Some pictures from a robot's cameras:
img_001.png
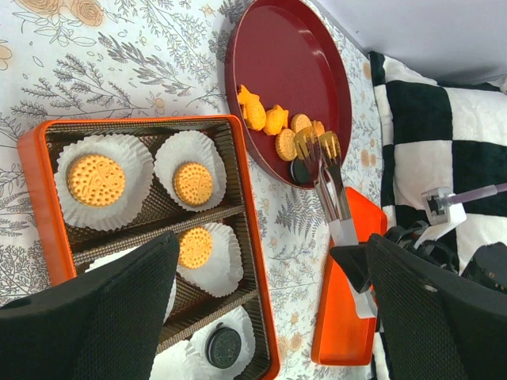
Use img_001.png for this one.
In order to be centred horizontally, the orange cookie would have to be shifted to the right.
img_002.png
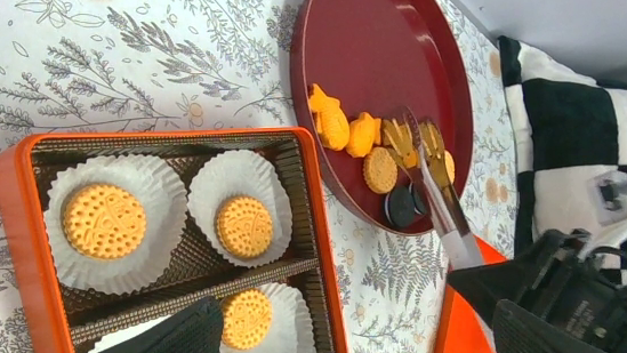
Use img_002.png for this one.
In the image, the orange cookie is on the left.
